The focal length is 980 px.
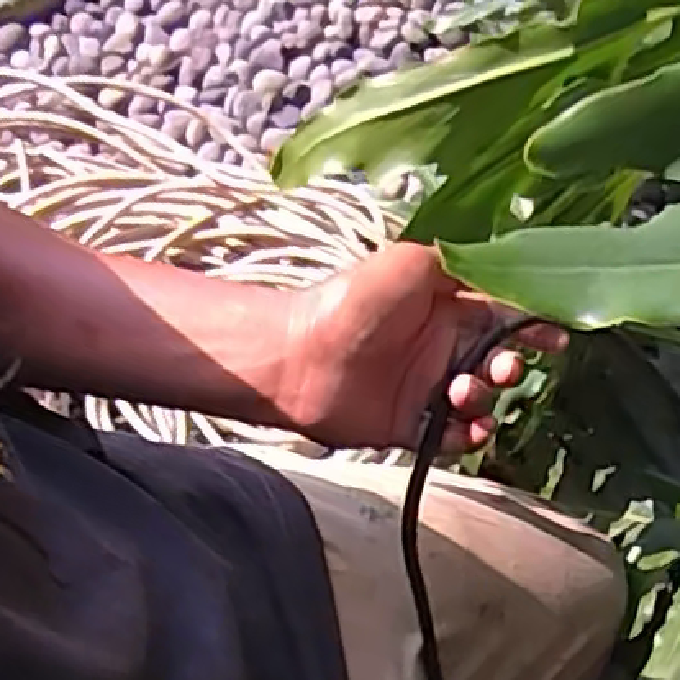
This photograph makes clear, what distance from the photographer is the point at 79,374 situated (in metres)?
0.45

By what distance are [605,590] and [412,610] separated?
0.662ft

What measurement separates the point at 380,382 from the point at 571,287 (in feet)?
0.67

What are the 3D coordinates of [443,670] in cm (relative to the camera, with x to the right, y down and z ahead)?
(6.4, 20.6, 59.2)

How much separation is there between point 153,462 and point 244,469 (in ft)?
0.20

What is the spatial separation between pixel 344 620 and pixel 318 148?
0.877 feet

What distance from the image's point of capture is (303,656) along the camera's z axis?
1.677 feet

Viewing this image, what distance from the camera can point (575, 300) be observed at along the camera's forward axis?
0.822 feet

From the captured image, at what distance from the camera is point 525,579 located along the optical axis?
0.65 metres

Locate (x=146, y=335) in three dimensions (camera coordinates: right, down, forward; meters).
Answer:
(-0.082, -0.001, 0.436)

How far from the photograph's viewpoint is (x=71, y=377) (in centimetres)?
45.7

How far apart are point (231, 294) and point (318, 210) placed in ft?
1.58

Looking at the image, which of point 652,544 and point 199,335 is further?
point 652,544

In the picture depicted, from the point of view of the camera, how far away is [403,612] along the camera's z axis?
0.58 m

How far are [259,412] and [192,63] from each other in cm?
84.7

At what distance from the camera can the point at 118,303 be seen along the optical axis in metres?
0.44

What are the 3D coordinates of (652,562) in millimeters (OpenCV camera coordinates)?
(255, 181, 766)

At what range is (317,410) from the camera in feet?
1.41

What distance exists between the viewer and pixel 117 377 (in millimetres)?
449
